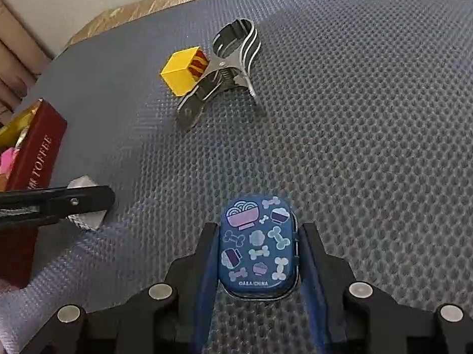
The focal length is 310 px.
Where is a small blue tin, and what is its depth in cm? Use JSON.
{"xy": [259, 249], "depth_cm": 11.1}
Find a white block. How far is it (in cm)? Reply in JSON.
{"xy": [87, 220], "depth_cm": 22.4}
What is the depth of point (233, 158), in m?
0.225
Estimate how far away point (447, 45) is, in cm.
21.1
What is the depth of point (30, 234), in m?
0.247
